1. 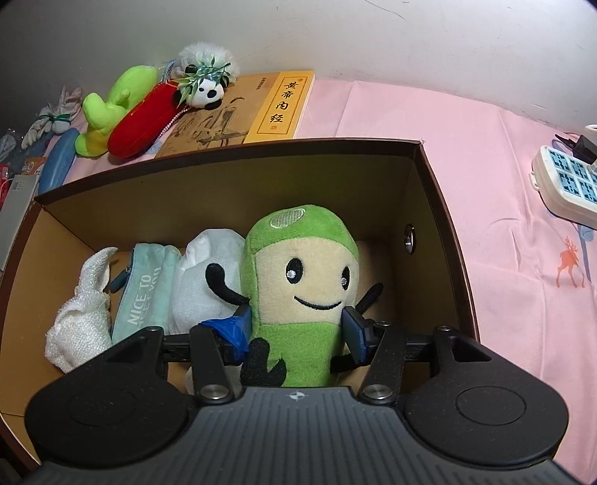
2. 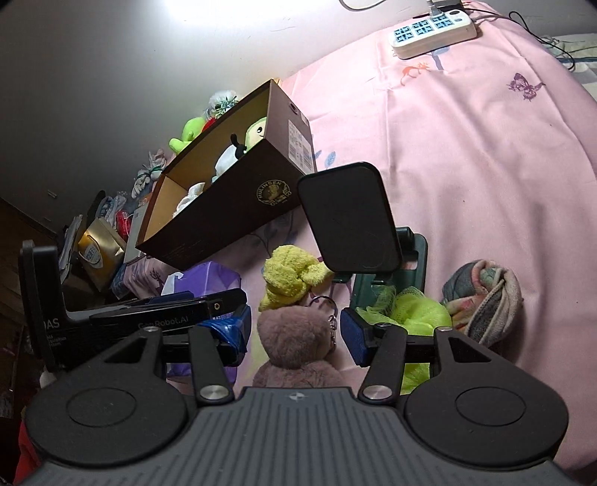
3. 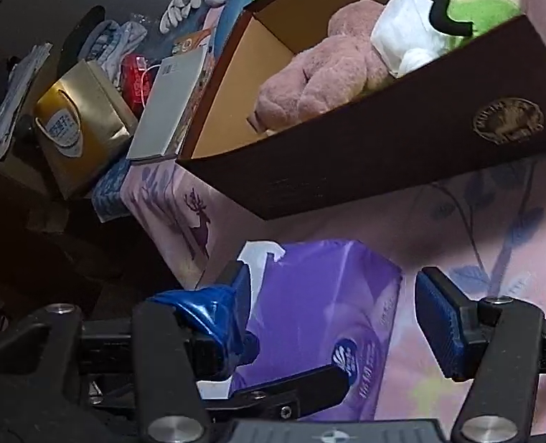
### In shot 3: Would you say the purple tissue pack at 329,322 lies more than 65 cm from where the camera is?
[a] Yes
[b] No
[b]

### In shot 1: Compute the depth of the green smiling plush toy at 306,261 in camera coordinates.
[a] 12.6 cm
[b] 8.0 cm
[a]

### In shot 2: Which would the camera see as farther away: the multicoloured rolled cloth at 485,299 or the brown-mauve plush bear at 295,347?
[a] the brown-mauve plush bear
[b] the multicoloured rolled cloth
[a]

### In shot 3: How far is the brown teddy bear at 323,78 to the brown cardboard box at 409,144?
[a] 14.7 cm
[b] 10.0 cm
[b]

